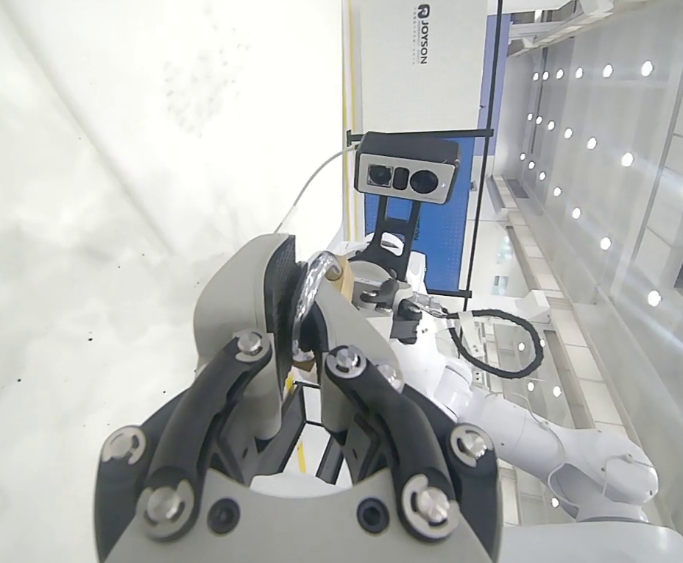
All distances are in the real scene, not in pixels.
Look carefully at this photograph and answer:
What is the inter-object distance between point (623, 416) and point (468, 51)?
5307 mm

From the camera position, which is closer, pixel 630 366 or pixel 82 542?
pixel 82 542

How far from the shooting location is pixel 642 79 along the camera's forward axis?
448.4 centimetres

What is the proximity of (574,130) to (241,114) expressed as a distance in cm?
724.2

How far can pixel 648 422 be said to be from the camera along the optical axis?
4.62m

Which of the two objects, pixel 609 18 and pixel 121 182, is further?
pixel 609 18

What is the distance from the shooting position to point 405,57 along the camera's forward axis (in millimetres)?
2698

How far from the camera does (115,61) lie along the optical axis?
18.7cm

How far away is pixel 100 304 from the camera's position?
8.13 inches

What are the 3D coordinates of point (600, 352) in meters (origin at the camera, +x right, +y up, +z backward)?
(3.901, -1.078, -5.533)

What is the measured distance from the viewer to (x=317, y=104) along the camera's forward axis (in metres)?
0.52

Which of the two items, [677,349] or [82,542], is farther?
[677,349]

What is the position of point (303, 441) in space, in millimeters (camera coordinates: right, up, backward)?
(-295, -1252, -2738)

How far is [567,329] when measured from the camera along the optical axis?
6012 mm

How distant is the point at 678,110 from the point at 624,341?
298.6 centimetres

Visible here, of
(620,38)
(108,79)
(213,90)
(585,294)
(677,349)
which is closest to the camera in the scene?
(108,79)

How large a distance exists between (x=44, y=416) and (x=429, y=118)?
3155 millimetres

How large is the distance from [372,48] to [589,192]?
4732 millimetres

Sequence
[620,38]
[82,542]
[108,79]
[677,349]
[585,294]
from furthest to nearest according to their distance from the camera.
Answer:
[585,294] → [620,38] → [677,349] → [82,542] → [108,79]

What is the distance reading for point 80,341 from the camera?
19.6 cm

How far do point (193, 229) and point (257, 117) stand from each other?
0.15 meters

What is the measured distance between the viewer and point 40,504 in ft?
0.60

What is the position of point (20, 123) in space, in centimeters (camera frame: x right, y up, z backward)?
(-15.2, 7.5, -14.5)
